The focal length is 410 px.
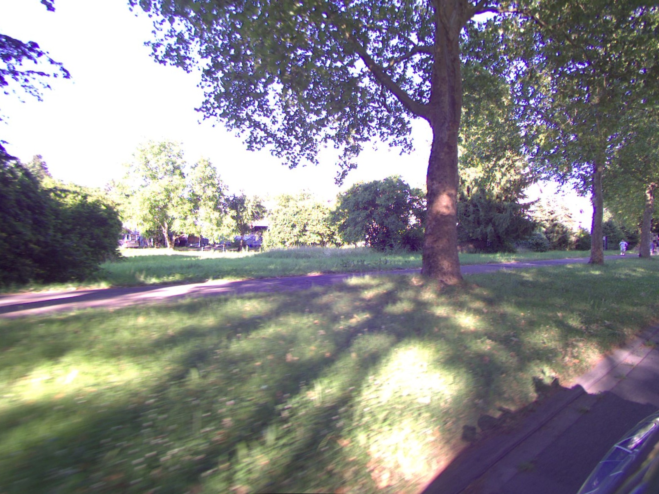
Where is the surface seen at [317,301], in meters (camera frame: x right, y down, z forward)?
(-0.24, 0.98, 7.74)

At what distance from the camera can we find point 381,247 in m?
36.6

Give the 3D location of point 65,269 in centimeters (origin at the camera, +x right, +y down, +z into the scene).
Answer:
(-752, 60, 1113)

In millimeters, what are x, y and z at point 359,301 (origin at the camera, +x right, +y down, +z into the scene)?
(545, 977, 7619)

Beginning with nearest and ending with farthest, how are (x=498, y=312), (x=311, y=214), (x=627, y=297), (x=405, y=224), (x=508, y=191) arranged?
1. (x=498, y=312)
2. (x=627, y=297)
3. (x=405, y=224)
4. (x=508, y=191)
5. (x=311, y=214)

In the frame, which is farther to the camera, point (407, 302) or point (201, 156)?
point (201, 156)

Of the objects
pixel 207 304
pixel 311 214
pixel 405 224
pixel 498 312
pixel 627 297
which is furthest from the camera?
pixel 311 214

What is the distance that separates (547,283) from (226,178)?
43409 millimetres

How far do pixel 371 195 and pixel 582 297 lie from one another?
27063mm

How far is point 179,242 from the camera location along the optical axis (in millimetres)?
62118

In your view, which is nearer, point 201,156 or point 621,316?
point 621,316

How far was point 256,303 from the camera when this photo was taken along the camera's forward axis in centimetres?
726

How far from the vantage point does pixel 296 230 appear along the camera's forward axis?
49759 millimetres

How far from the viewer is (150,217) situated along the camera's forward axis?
162 feet

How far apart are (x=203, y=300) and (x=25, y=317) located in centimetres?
268

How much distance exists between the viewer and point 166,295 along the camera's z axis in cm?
819

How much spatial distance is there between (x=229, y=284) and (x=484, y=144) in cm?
2054

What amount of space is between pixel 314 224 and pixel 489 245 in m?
20.2

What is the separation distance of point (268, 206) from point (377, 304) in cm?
4933

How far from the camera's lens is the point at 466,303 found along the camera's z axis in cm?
804

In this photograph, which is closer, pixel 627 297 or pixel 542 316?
pixel 542 316

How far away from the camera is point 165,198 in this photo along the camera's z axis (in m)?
45.8

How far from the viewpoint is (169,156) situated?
4532cm
